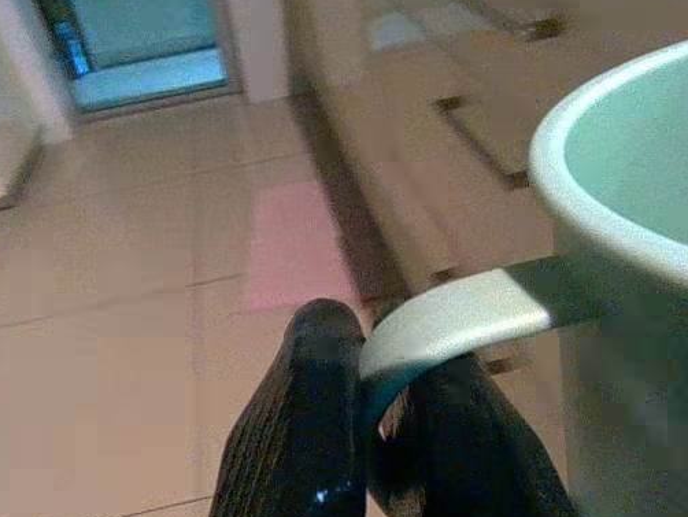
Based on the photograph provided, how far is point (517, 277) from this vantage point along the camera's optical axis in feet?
0.262

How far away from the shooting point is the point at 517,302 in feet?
0.248

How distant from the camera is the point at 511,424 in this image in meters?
0.066

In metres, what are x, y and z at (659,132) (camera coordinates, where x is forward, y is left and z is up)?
(0.106, -0.059, 0.023)

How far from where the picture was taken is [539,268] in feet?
0.265

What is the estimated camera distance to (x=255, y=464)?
0.062 metres

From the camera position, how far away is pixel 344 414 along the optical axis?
0.210 feet

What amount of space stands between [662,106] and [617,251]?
0.177ft

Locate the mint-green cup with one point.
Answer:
[661, 342]

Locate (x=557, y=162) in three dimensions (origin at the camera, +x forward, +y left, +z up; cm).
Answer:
(8.1, -3.0, 1.4)

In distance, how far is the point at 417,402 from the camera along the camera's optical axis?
0.223 feet

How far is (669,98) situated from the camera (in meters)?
0.104

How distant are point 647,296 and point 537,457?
0.074 ft

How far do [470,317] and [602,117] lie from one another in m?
0.048

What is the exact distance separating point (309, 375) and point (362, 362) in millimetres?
10
